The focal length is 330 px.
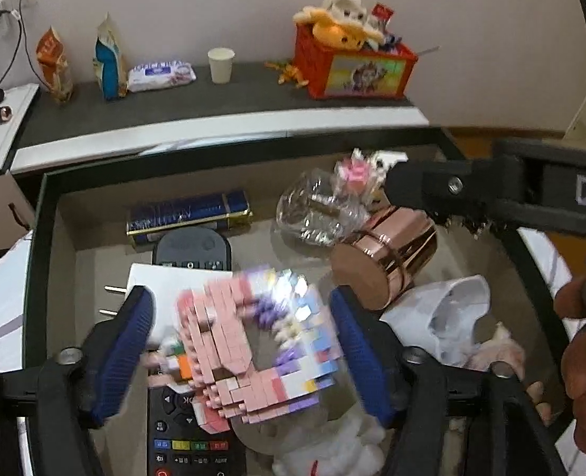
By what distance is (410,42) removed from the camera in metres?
1.029

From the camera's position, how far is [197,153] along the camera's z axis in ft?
0.573

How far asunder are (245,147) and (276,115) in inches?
25.77

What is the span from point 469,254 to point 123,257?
242 mm

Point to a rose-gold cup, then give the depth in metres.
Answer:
(389, 265), 0.165 metres

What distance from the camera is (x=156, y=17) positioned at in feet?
2.302

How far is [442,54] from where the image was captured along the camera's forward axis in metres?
1.110

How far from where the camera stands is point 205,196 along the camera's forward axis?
0.649ft

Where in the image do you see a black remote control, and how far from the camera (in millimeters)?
(193, 439), 128 millimeters

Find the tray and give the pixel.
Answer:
(35,255)

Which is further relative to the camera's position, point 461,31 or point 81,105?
point 461,31

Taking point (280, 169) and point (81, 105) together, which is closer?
point (280, 169)

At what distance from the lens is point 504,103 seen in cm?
150.1

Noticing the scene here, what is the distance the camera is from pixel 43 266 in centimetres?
12.8

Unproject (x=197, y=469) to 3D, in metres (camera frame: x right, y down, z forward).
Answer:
(-0.039, 0.111, 0.121)

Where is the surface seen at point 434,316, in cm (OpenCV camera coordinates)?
(7.3, 4.1, 15.3)

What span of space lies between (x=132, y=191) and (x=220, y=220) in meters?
0.057

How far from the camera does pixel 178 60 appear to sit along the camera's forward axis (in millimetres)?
843

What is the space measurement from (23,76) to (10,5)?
0.821ft

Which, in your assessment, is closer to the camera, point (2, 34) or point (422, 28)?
point (2, 34)
